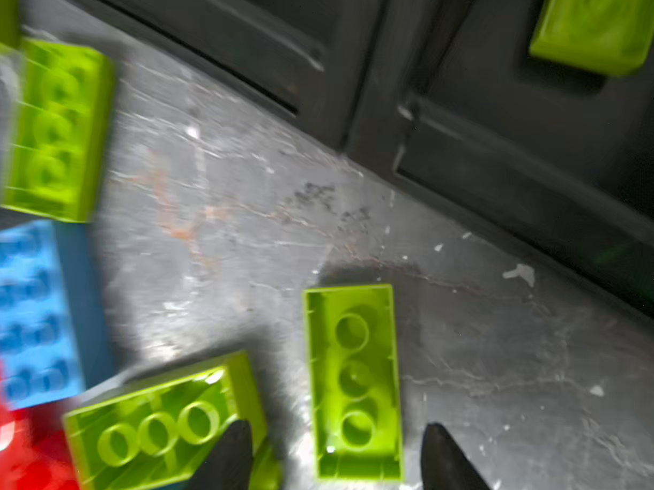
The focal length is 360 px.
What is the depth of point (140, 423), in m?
0.132
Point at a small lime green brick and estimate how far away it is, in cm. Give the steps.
Pixel: (143, 437)
Opposite edges: (73, 457), (259, 401)
Size in pixels = √((259 - 73)² + (457 - 401)²) = 194 px
Physical size ≈ 6.8 cm
Distance = focal length × physical size / size in pixels = 360 × 6.8 / 194 = 12.6 cm
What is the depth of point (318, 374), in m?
0.131
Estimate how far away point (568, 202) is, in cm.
8.7
